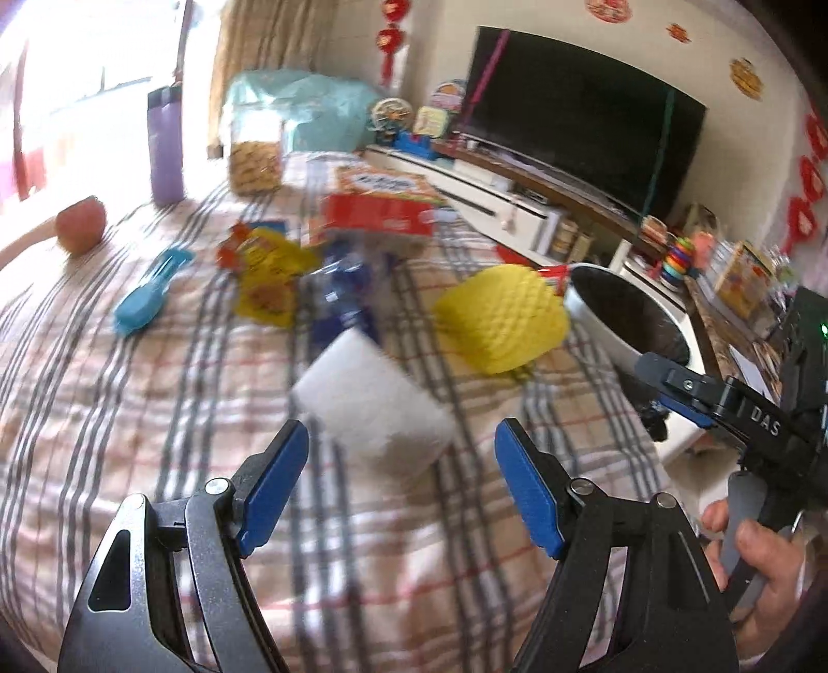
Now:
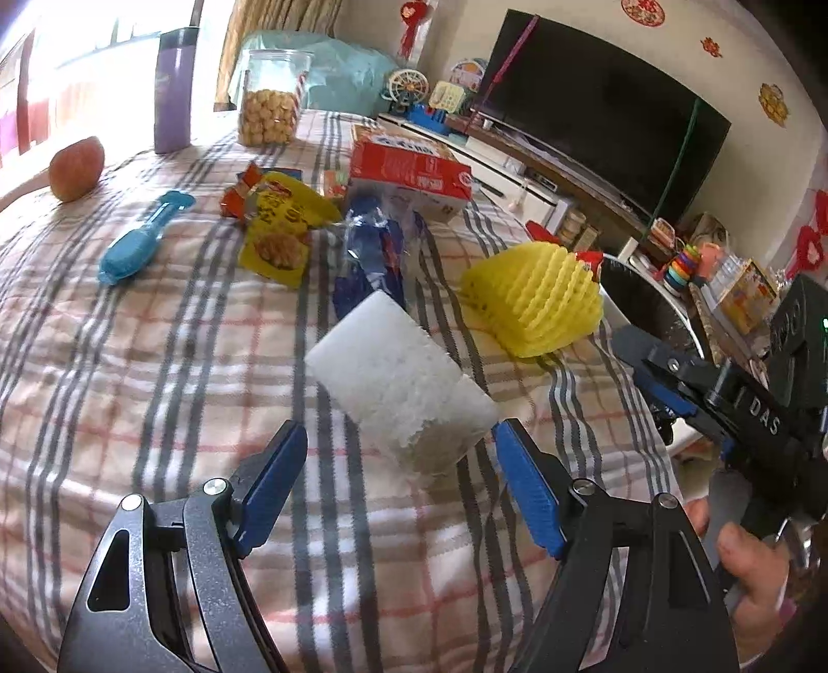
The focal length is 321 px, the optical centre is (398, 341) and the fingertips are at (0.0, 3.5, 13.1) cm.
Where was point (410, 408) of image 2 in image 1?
[374, 425]
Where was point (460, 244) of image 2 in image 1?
[435, 274]
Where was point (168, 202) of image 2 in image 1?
[170, 257]
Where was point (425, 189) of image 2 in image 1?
[391, 231]
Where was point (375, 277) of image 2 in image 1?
[350, 316]
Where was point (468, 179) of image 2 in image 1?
[429, 216]
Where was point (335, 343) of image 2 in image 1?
[316, 374]
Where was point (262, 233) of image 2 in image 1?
[254, 284]
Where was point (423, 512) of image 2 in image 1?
[399, 514]
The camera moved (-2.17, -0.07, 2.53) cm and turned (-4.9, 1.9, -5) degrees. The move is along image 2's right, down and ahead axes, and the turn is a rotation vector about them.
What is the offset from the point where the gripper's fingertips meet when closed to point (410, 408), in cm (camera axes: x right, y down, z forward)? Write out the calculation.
Same point in image 1: (374, 425)
Lens distortion: small
With the camera's turn undone = (374, 425) rotated by (4.9, -1.9, 5) degrees = (358, 394)
Parallax in x = 358 − 410 = -52 px
Pixels from centre = 358 − 398 = -40 px
Depth = (focal length × move right − pixels from centre × move ahead) ÷ parallax = (321 × (-2.17) − (-40) × 2.53) ÷ (-52) = (-696.57 − (-101.2)) ÷ (-52) = -595.37 ÷ (-52) = 11.4 cm
Right of the camera = (x − centre x) × depth ÷ focal length = (410 − 398) × 11.4 ÷ 321 = 0.4 cm
Down from the camera = (y − centre y) × depth ÷ focal length = (408 − 341) × 11.4 ÷ 321 = 2.4 cm
From the fingertips = (right, down, depth) − fingertips = (0.4, 2.4, 11.4) − (0.0, 3.5, 13.1) = (0.4, -1.1, -1.7) cm
Between the fingers? maybe
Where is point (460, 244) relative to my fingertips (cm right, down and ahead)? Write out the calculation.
Same point in image 1: (435, 274)
Lens distortion: too large to triangulate
Estimated depth ≈ 26.4 cm
Right of the camera ≈ 5.4 cm
Down from the camera ≈ -8.3 cm
From the fingertips = (right, down, depth) − fingertips = (5.4, -8.3, 26.4) − (0.0, 3.5, 13.1) = (5.4, -11.8, 13.3) cm
Between the fingers? no
